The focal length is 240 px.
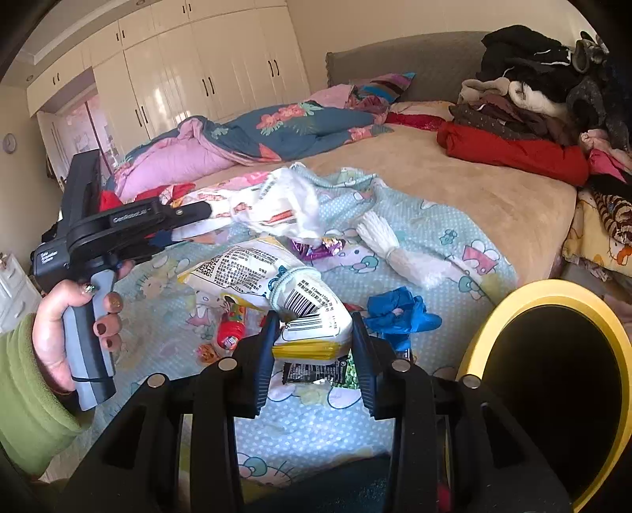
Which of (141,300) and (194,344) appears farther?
(141,300)

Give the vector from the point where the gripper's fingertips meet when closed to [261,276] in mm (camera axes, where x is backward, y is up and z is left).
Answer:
(9, 28, 28)

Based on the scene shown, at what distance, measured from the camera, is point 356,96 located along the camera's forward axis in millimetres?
1331

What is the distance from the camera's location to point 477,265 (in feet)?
0.84

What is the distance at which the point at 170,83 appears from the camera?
1730 millimetres

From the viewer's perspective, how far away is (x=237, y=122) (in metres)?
1.00

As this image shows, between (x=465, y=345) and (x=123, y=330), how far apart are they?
49.7 cm

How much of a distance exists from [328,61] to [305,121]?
1611mm

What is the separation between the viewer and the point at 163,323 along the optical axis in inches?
12.08

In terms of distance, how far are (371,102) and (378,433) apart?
1.35 metres

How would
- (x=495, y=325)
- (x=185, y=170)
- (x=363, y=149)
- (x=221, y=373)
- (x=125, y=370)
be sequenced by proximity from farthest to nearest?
(x=185, y=170) → (x=363, y=149) → (x=125, y=370) → (x=495, y=325) → (x=221, y=373)

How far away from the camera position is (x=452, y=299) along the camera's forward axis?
0.776 ft

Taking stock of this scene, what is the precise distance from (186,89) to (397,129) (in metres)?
2.32

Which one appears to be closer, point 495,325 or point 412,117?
point 495,325

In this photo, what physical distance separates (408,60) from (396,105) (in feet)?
1.26

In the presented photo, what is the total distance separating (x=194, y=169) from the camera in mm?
1026

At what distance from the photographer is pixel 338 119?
2.915 feet

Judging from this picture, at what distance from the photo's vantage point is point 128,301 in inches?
14.47

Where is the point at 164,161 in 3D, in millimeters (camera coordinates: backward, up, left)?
(-969, 484, 743)

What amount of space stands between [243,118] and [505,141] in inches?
42.67

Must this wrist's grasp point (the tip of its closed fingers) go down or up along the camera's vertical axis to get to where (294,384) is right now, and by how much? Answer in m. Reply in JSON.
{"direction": "down", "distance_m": 0.079}

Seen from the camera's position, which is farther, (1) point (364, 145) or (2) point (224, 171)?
(2) point (224, 171)

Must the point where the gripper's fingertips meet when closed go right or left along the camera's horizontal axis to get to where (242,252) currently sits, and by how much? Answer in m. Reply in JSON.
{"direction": "left", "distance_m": 0.041}

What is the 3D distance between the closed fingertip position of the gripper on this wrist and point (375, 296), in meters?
0.13

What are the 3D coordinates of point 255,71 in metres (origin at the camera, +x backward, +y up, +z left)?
(-2.121, 2.178, 0.677)

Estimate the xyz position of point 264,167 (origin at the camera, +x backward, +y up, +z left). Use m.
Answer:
(-0.866, 0.351, 0.188)

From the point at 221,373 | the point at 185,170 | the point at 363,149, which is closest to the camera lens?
the point at 221,373
